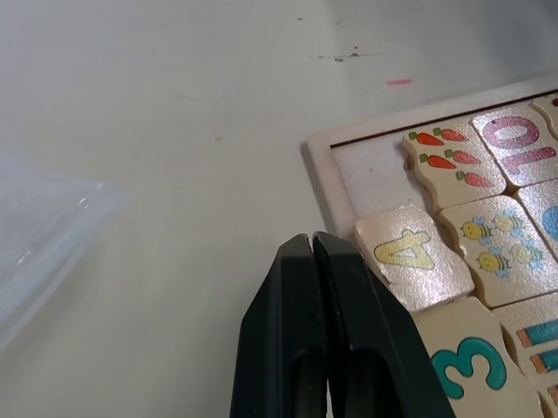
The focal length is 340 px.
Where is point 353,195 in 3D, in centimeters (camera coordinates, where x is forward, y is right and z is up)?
(13.5, 3.0, 0.5)

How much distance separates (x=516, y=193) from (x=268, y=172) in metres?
0.095

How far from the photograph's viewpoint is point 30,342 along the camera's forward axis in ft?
0.397

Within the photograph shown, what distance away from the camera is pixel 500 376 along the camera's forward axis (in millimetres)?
97

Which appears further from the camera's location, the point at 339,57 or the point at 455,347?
the point at 339,57

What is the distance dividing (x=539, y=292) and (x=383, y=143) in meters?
0.076

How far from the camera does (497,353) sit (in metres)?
0.100

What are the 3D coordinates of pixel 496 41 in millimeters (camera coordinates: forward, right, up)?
(168, 108, 83)

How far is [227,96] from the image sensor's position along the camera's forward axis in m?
0.169

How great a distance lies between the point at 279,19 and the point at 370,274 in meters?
0.171

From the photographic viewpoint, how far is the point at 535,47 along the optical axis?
16.4 cm

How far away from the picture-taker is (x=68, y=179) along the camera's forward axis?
0.154 meters

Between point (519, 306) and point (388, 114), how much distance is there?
0.295ft

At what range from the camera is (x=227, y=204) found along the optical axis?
140 millimetres

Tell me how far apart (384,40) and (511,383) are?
0.160 meters

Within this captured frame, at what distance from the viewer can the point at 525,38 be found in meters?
0.167

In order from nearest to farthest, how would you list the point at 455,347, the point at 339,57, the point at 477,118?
1. the point at 455,347
2. the point at 477,118
3. the point at 339,57

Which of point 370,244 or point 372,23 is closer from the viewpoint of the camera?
point 370,244

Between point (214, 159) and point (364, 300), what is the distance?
0.339 feet

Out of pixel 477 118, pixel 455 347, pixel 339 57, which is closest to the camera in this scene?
pixel 455 347

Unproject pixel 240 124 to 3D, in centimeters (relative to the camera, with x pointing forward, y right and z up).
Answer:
(16.0, -1.8, 3.9)

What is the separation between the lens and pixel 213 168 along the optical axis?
15.0cm
